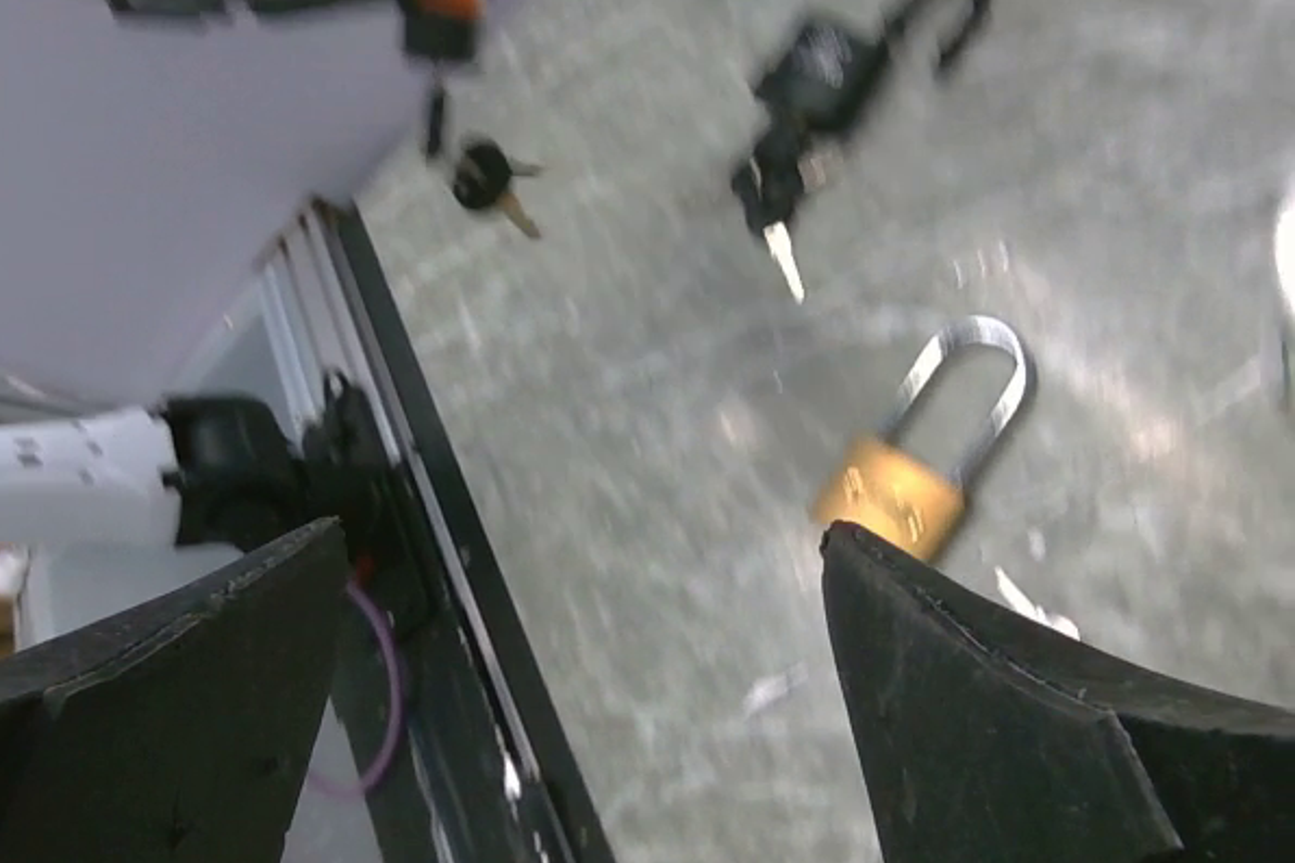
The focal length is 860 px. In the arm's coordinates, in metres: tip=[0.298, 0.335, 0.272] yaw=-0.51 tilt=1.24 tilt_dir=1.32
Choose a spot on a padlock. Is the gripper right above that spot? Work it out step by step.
Padlock: pixel (887, 492)
Going straight down, the gripper lands at: (986, 621)
Gap right in the picture ≈ -0.031 m
Gap up in the picture ≈ 0.055 m
Picture right, in the arm's axes = (cos(yaw), sin(yaw)) = (cos(-0.51), sin(-0.51)) = (0.873, -0.488)
Picture up, in the arm's axes = (-sin(yaw), cos(yaw)) = (0.488, 0.873)
Move = gap right * picture right + gap up * picture up = -0.031 * (0.873, -0.488) + 0.055 * (0.488, 0.873) = (0.000, 0.063) m
Goal = tip + move = (0.298, 0.335) + (0.000, 0.063) = (0.298, 0.398) m
Length of the move = sqrt(0.000^2 + 0.063^2) = 0.063 m
Lined up (within 0.02 m)? 0.063 >= 0.02, so no
